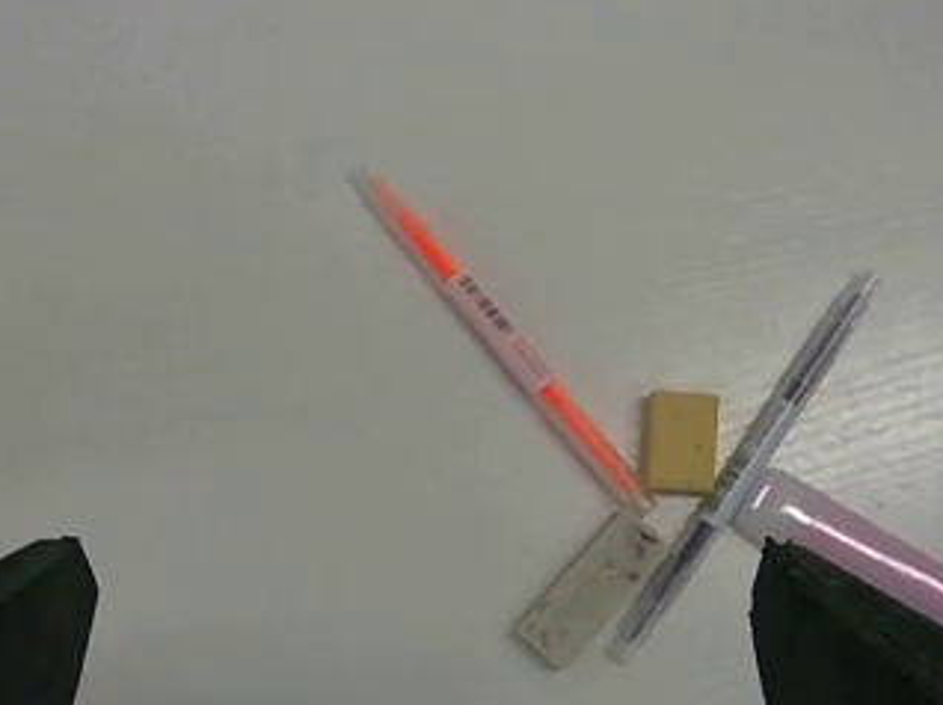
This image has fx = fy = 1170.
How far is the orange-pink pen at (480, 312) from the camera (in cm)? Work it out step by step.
Actual span ≈ 15.1 cm
Edge pixels: (361, 173), (647, 509)
Span in the image = √((647 − 361)² + (509 − 173)²) = 441 px
Depth = focal length × actual span / span in the image = 1170 × 15.1 / 441 = 40.1 cm
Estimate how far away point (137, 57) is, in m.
0.412
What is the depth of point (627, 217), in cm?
39.8
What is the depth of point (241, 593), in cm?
38.7
